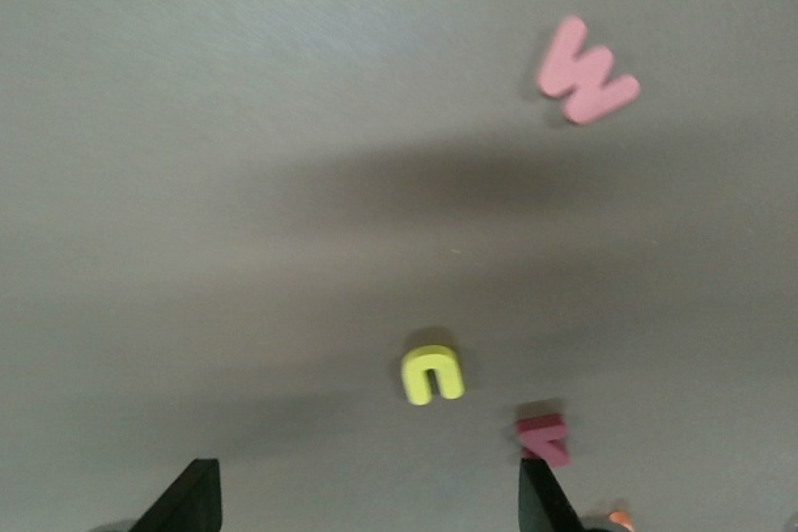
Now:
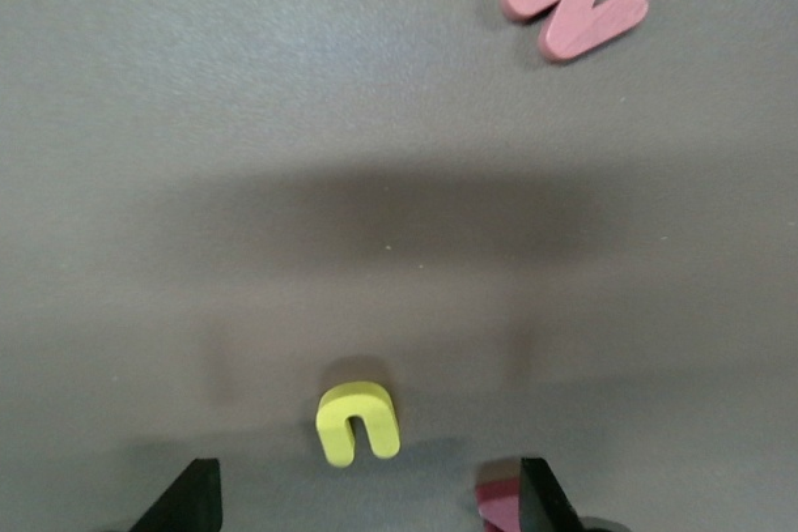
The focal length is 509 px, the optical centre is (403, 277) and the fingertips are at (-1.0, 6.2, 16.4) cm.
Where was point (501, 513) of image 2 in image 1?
[536, 440]
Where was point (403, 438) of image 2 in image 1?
[466, 384]
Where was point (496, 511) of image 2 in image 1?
[532, 439]
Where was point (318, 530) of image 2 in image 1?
[397, 454]
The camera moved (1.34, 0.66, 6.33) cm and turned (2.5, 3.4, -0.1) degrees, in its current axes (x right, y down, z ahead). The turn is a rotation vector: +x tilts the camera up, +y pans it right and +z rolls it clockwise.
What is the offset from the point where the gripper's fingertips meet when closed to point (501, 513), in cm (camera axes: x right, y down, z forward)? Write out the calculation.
In image 1: (536, 440)
Lens distortion: small
Corrected for the turn = (536, 440) rotated by (-2.5, -3.4, 0.1) degrees = (506, 463)
Disparity in y = 463 − 513 = -50 px
Pixels from centre = 463 − 277 = 186 px
Depth = (focal length × move down − pixels from centre × move ahead) / disparity = (509 × 0.66 − 186 × 6.33) / (-50) = (335.94 − 1177.38) / (-50) = -841.44 / (-50) = 16.8 cm
Right of the camera = (x − centre x) × depth / focal length = (501 − 403) × 16.8 / 509 = 3.2 cm
Down from the camera = (y − centre y) × depth / focal length = (513 − 277) × 16.8 / 509 = 7.8 cm
From the fingertips = (right, down, depth) − fingertips = (3.2, 7.8, 16.8) − (-1.0, 6.2, 16.4) = (4.2, 1.6, 0.4) cm
Between the fingers? maybe
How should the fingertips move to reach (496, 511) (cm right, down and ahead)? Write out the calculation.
In image 1: (532, 439)
Lens distortion: small
Corrected for the turn = (532, 439) rotated by (-2.5, -3.4, 0.1) degrees = (502, 462)
Disparity in y = 462 − 511 = -49 px
Pixels from centre = 462 − 277 = 185 px
Depth = (focal length × move down − pixels from centre × move ahead) / disparity = (509 × 0.66 − 185 × 6.33) / (-49) = (335.94 − 1171.05) / (-49) = -835.11 / (-49) = 17.0 cm
Right of the camera = (x − centre x) × depth / focal length = (496 − 403) × 17.0 / 509 = 3.1 cm
Down from the camera = (y − centre y) × depth / focal length = (511 − 277) × 17.0 / 509 = 7.8 cm
From the fingertips = (right, down, depth) − fingertips = (3.1, 7.8, 17.0) − (-1.0, 6.2, 16.4) = (4.1, 1.6, 0.6) cm
Between the fingers? maybe
